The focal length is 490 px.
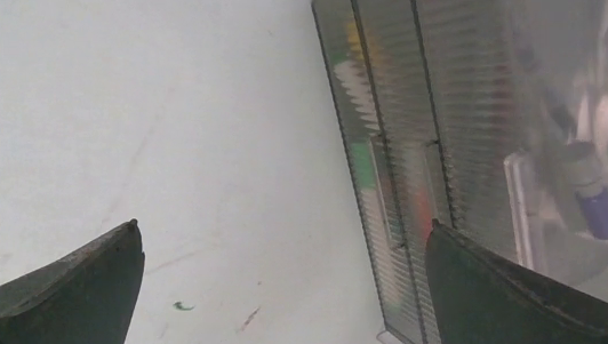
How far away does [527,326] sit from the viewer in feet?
0.28

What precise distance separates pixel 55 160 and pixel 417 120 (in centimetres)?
19.4

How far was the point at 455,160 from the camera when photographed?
224 mm

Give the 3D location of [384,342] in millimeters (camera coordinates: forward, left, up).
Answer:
(364, -59, -126)

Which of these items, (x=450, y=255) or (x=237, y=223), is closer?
(x=450, y=255)

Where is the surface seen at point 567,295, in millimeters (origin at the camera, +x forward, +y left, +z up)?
(91, -48, -23)

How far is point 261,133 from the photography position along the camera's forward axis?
0.31 metres

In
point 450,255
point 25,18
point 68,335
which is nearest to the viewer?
point 68,335

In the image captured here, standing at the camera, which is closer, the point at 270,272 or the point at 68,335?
the point at 68,335

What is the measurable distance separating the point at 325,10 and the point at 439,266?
0.20 metres

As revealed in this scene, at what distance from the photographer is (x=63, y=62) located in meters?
0.26

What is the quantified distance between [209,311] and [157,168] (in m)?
0.10

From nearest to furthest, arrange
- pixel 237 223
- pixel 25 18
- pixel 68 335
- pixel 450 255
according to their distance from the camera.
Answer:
pixel 68 335 → pixel 450 255 → pixel 25 18 → pixel 237 223

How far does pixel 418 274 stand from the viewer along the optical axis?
295mm

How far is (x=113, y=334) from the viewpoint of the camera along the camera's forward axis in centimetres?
12.0

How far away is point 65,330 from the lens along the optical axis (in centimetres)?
9.4

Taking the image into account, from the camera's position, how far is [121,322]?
12.6cm

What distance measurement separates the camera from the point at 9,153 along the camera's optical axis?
0.26 m

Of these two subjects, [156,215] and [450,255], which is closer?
[450,255]

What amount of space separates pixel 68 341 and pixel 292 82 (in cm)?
23.9

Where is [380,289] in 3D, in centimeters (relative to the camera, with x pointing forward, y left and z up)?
(35.5, -5.4, -8.5)

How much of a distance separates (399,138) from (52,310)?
204mm

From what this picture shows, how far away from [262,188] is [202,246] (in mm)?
52
